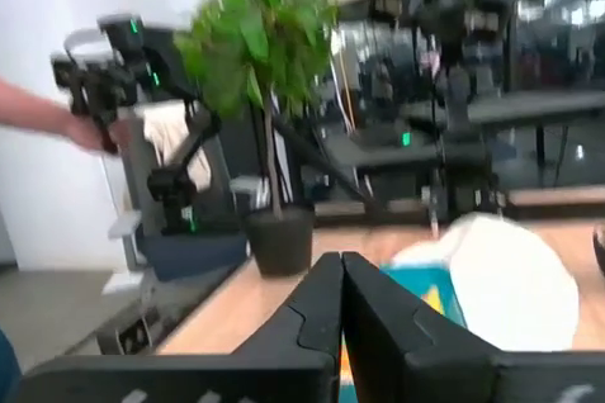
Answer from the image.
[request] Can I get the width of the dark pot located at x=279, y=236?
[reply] 9.3 centimeters
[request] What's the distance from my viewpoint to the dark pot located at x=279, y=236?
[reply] 59.6 centimeters
